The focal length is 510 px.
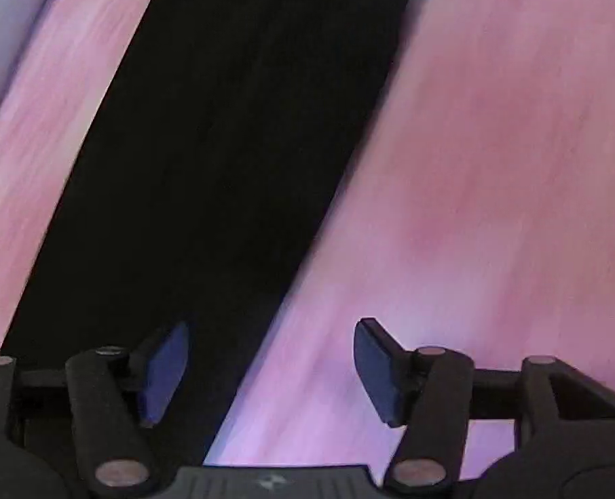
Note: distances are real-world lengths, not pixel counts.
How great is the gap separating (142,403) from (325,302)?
9.6 centimetres

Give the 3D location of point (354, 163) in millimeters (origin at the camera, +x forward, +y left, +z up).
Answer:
(191, -18, 33)

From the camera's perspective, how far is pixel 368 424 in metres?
0.166

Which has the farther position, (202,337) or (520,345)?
(202,337)

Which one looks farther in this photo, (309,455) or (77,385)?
(309,455)

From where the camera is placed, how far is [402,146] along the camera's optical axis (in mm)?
181

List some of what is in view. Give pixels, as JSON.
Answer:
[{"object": "long black cloth trousers", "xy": [267, 78]}]

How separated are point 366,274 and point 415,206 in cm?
3.0

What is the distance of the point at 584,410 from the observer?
0.081 metres

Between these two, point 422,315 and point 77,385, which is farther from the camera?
point 422,315

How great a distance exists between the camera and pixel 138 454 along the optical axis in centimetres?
6.5

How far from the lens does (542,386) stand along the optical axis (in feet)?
0.290

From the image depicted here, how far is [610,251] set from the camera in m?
0.134

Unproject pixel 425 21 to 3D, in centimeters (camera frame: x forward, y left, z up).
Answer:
(18.6, -4.9, 9.2)

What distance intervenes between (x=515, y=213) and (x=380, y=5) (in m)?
0.102

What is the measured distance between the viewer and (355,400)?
171mm

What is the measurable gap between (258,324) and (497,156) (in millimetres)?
111

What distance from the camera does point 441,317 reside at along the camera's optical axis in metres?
0.160
